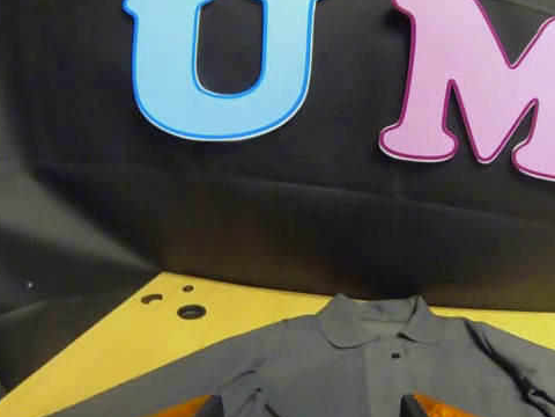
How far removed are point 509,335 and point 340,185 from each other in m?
0.386

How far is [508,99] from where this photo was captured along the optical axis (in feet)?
1.431

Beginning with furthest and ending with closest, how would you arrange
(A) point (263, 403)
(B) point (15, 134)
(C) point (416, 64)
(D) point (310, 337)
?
(B) point (15, 134) > (D) point (310, 337) > (C) point (416, 64) > (A) point (263, 403)

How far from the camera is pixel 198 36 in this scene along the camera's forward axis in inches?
20.09

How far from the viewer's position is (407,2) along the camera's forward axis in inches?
16.58

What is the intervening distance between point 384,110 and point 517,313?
1.674 ft

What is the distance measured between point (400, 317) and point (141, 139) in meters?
0.569

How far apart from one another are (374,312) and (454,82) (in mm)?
443

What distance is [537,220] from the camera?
19.98 inches

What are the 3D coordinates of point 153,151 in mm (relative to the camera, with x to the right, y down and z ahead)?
(-218, -115, 617)

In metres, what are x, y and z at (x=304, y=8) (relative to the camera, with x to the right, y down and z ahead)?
(0.030, -0.326, 0.461)

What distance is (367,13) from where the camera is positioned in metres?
0.446

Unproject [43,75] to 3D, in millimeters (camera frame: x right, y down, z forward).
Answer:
(-477, -311, 596)

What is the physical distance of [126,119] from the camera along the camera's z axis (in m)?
0.601

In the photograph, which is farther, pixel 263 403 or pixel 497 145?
pixel 497 145

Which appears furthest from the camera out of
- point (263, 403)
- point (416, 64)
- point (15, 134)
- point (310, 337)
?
point (15, 134)

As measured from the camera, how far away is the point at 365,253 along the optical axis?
2.011ft

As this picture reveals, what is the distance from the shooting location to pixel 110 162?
2.127ft

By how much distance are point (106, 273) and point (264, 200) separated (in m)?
0.422

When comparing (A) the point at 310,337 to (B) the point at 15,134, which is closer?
(A) the point at 310,337

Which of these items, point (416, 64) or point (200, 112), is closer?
point (416, 64)

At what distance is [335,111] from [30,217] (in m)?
0.660

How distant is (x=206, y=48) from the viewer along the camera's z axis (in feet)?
1.691
